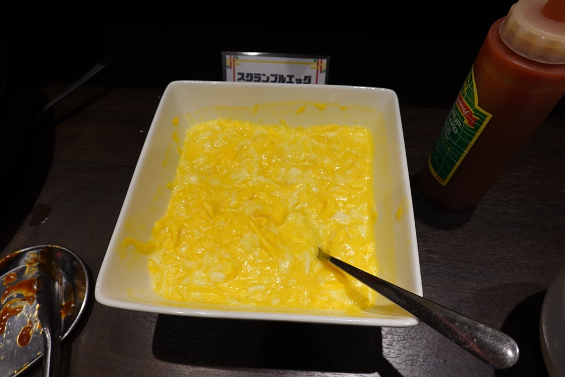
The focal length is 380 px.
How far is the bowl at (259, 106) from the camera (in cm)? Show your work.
Edges: (98, 272), (420, 270)
Actual size: about 29.4 cm
Apparent size = sqrt((420 - 98)^2 + (272 - 270)^2) = 322 px
Depth = focal length * actual size / apparent size = 380 * 29.4 / 322 = 34.7 cm
